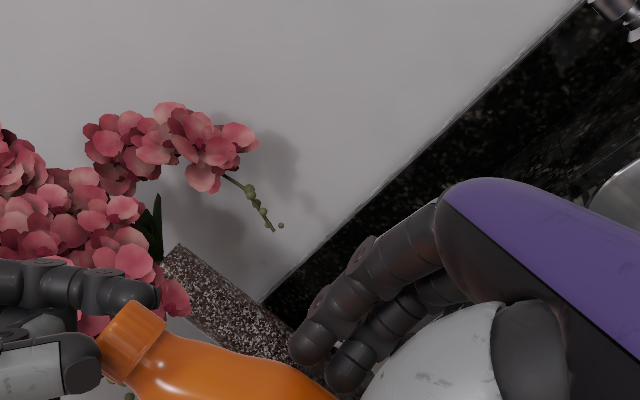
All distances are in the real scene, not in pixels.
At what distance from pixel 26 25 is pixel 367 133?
22.85 inches

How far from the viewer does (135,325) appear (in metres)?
0.257

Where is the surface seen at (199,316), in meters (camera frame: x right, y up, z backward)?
(-0.189, -0.182, -0.778)

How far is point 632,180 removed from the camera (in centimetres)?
47.5

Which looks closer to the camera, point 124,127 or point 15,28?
point 124,127

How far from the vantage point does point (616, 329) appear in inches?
3.90

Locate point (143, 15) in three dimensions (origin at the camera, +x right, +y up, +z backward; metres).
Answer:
(-0.259, 0.271, -0.731)

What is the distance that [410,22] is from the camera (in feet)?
2.046

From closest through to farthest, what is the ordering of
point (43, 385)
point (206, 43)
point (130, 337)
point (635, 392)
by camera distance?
point (635, 392), point (43, 385), point (130, 337), point (206, 43)

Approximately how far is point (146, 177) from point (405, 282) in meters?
0.507

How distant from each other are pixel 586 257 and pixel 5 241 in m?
0.611

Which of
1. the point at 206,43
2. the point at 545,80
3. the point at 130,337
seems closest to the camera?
the point at 130,337

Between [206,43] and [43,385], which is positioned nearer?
[43,385]

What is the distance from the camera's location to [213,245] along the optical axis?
3.086 feet

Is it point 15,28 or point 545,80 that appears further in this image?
point 15,28

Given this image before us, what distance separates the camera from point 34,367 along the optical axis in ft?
0.687

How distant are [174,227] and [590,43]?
0.735 metres

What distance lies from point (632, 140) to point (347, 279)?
336 millimetres

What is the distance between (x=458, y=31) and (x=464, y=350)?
563 millimetres

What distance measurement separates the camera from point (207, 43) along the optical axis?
724 mm

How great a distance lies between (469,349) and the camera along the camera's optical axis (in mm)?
122

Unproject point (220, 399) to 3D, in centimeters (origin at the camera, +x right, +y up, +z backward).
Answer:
(-4.9, -9.8, -24.6)

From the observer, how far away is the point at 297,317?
3.101ft
